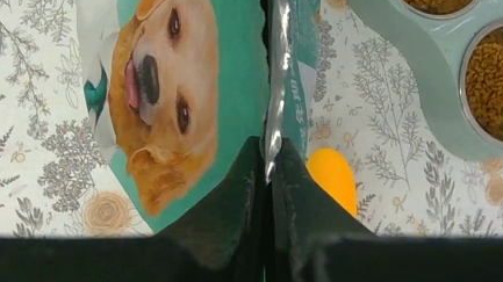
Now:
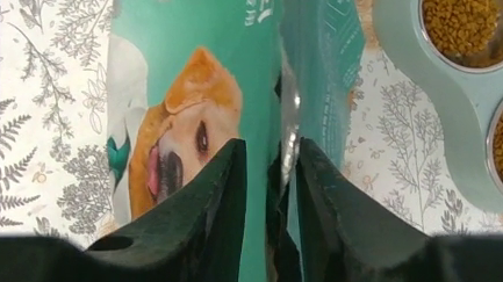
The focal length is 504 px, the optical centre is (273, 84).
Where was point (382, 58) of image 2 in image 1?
[351, 16]
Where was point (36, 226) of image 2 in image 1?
[18, 208]
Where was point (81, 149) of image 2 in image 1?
[59, 125]
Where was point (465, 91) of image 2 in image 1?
[433, 38]
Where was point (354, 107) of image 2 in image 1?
[328, 66]
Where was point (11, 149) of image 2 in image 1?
out of view
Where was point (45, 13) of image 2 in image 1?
out of view
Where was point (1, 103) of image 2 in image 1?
out of view
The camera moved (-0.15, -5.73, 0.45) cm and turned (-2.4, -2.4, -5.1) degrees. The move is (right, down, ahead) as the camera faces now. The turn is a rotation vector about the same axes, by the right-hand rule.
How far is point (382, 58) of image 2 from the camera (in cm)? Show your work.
Match in image 1: (351, 16)
Lens distortion: small
Corrected for the turn = (351, 16) rotated by (2.4, 2.4, 5.1) degrees = (380, 2)
Disparity in y = 2 - 58 = -56 px
Pixels from centre = 2 - 84 = -82 px
Depth = (focal length * move down - pixels from centre * move ahead) / disparity = (504 * (-5.73) - (-82) * 0.45) / (-56) = (-2887.92 - (-36.9)) / (-56) = -2851.02 / (-56) = 50.9 cm
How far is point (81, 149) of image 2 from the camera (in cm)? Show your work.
Match in image 1: (59, 125)
Lens distortion: small
Corrected for the turn = (59, 125) rotated by (2.4, 2.4, 5.1) degrees = (82, 85)
Disparity in y = 85 - 149 = -64 px
Pixels from centre = 85 - 84 = 1 px
Depth = (focal length * move down - pixels from centre * move ahead) / disparity = (504 * (-5.73) - 1 * 0.45) / (-64) = (-2887.92 - 0.45) / (-64) = -2888.37 / (-64) = 45.1 cm
